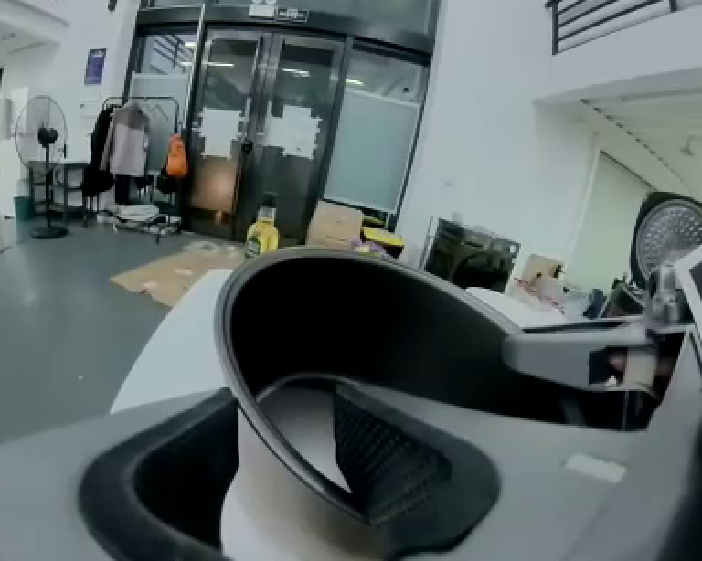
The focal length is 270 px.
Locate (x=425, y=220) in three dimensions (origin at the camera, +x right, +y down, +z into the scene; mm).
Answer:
(812, -638, 2982)

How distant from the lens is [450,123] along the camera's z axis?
8.631ft

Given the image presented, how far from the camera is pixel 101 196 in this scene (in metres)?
2.323

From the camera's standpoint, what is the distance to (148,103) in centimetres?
209.4

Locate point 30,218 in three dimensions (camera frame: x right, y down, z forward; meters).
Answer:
(-3.728, -0.680, 1.816)

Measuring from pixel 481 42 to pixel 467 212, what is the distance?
1.858 meters

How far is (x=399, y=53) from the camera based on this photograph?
8.258ft

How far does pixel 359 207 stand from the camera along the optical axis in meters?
3.173

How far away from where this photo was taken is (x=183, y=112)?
2374 millimetres

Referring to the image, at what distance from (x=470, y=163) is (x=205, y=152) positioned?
294.8cm

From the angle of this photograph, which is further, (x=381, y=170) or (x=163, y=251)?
(x=381, y=170)

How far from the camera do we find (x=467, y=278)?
234.2 centimetres

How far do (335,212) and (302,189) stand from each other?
1.855ft

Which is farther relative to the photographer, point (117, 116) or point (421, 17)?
point (421, 17)

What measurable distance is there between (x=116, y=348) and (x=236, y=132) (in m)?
2.566

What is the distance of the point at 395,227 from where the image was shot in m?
3.235

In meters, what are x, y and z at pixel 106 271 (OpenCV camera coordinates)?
(-1.880, -0.037, 1.613)

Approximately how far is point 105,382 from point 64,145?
3.331 meters

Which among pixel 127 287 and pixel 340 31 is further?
pixel 340 31

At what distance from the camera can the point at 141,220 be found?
2391 millimetres

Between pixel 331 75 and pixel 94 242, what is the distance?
3.067 metres
